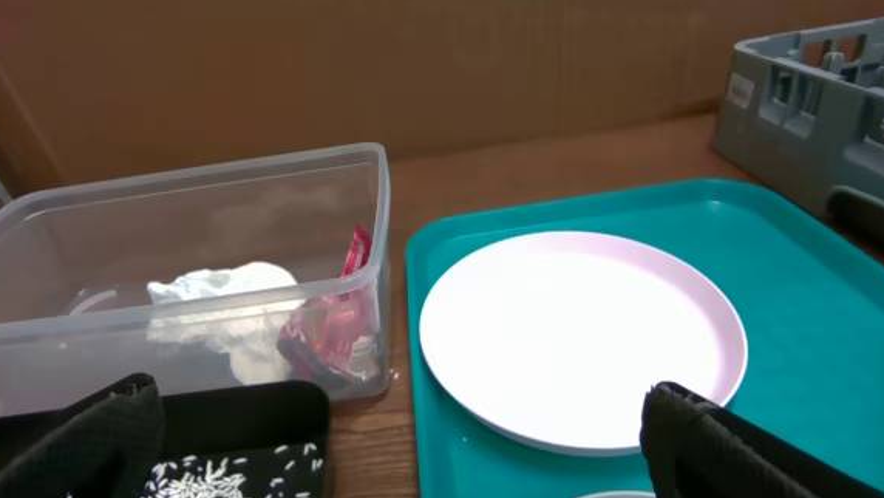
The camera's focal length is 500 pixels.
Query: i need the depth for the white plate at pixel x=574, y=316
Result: 0.331 meters or so.
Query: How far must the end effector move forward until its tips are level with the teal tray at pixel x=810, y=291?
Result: Close to 0.201 meters.
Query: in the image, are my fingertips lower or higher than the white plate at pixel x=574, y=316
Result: In the image, the fingertips appear lower than the white plate at pixel x=574, y=316.
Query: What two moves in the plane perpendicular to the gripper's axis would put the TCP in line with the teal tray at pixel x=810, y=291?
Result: The in-plane displacement from the gripper axis to the teal tray at pixel x=810, y=291 amounts to 0.264 meters to the right and 0.110 meters down.
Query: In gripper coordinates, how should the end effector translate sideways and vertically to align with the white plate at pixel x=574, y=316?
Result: Go 0.112 meters to the right and 0.128 meters down.
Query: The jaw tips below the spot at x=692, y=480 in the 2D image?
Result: No.
